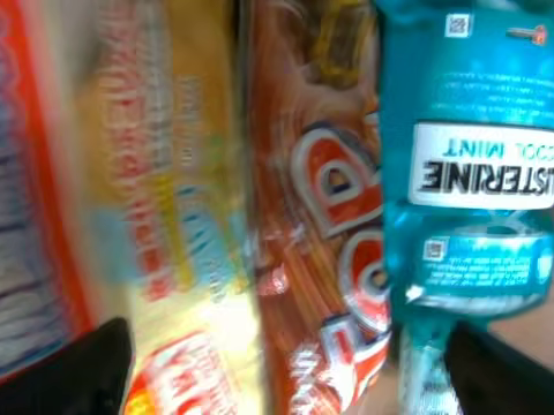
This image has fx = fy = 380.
Is the strip of image to the left of the white label seen at x=488, y=165 wider than the strip to its right?
=> Yes.
When the teal bottle seen at x=481, y=265 is dragged toward the photo's centre, which side of it leads, right or left?
=> Left.
Does dragging the teal bottle seen at x=481, y=265 leftward take it away from the middle of the image?
=> No.
